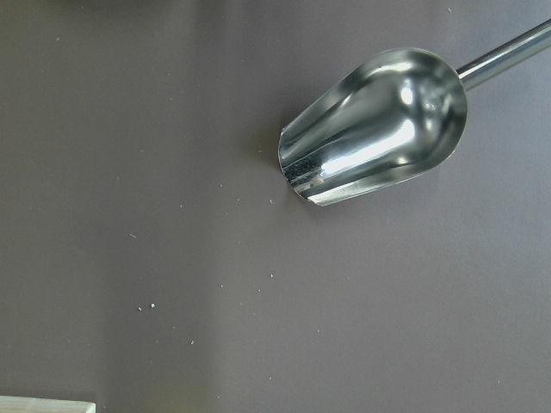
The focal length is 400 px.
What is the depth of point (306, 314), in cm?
34.0
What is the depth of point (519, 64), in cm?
34.7
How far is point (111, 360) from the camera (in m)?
0.33
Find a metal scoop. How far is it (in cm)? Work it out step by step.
Pixel: (375, 125)
Edge pixels: (389, 51), (451, 153)
Size in the image = √((451 - 389)² + (153 - 51)²) = 119 px
Real size ≈ 9.2 cm
Distance = focal length × real size / size in the image = 400 × 9.2 / 119 = 30.9 cm
